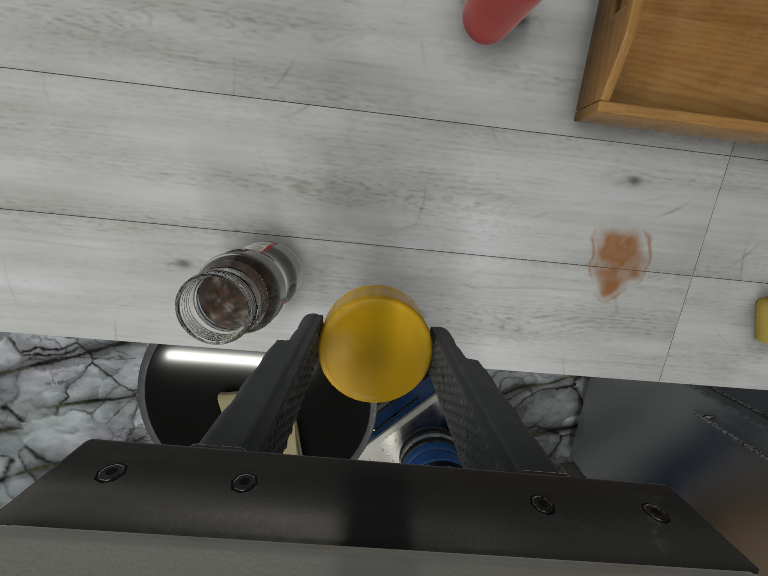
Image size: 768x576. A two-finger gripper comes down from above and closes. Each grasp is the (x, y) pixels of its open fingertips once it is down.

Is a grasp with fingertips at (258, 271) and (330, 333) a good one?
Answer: No

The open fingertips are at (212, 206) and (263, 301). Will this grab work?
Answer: No

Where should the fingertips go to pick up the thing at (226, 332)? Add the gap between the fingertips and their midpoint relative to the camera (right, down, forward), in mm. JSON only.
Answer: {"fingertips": [[203, 258], [262, 334]], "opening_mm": 82, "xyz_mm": [-132, 8, 295]}

